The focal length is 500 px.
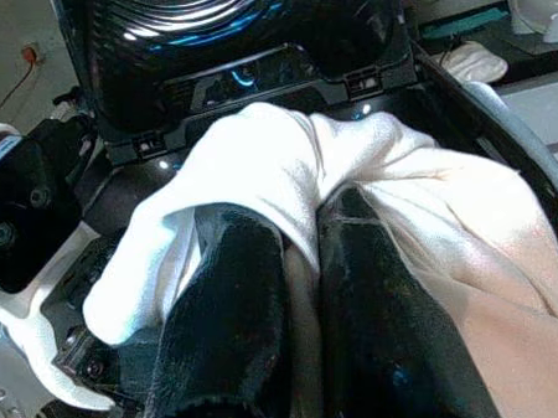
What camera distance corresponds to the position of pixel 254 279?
65mm

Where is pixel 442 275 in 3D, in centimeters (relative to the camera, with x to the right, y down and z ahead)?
(3.3, 1.3, 10.5)

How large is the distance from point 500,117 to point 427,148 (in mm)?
407

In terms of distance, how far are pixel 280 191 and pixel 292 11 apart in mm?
609

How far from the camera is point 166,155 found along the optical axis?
752 millimetres

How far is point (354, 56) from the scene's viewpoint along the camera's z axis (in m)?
0.667

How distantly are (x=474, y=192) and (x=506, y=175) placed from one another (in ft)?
0.039

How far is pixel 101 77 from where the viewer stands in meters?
0.684

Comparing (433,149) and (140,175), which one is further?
(140,175)

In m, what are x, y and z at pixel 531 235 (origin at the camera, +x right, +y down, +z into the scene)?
(0.061, 0.006, 0.125)

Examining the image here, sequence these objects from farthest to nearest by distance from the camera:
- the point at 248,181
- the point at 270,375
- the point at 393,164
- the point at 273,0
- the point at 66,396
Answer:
the point at 273,0
the point at 66,396
the point at 393,164
the point at 248,181
the point at 270,375

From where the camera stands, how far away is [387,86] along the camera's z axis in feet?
2.215

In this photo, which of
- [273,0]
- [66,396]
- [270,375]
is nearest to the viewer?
[270,375]

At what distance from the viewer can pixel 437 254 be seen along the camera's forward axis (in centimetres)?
10.9

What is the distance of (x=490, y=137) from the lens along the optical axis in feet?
1.567

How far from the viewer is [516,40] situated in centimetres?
96.7

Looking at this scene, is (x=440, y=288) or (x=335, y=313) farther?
(x=440, y=288)

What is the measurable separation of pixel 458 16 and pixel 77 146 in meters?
1.259

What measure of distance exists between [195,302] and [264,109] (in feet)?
0.159

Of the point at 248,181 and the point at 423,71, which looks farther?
the point at 423,71

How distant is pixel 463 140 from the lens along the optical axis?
0.518 m

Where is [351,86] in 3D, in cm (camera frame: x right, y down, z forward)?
(9.9, -17.0, 68.3)

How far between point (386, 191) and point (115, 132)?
27.19 inches
